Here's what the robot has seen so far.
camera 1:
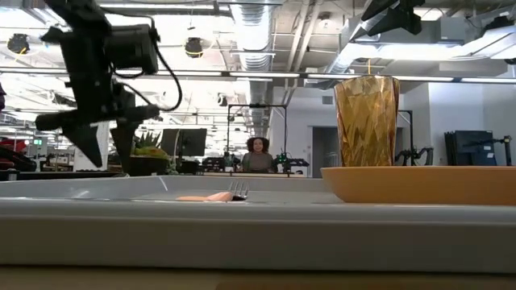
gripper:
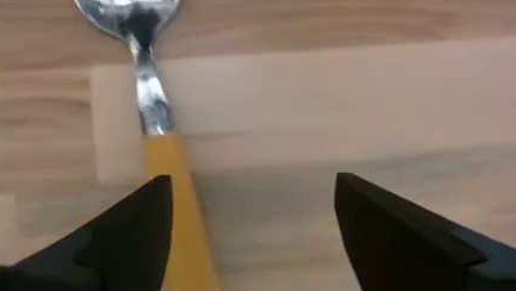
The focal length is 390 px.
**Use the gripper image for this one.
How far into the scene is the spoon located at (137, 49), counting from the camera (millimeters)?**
140

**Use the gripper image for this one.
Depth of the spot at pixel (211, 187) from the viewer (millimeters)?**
151

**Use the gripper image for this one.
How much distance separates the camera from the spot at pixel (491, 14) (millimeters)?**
172

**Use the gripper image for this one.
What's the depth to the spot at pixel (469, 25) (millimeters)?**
171

